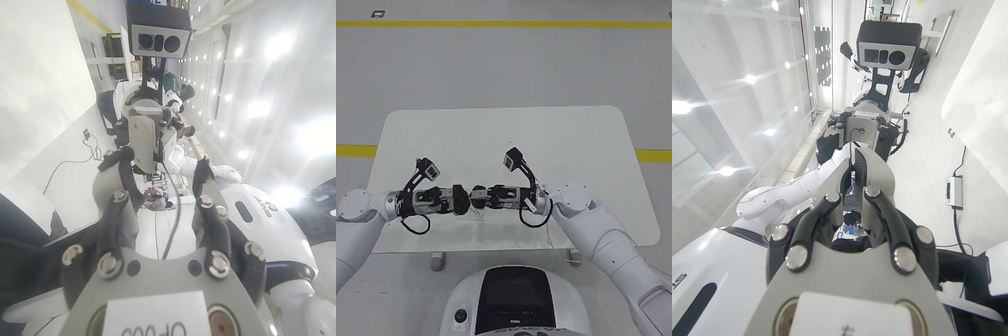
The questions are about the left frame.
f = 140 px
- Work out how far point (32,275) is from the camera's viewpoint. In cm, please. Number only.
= 53.2
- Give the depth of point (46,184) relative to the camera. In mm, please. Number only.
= 1156
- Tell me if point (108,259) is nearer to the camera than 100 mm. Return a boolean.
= true
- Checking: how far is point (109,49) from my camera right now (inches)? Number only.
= 101.7
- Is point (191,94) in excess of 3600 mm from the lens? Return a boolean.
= false
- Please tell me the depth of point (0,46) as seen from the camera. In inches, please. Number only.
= 9.3
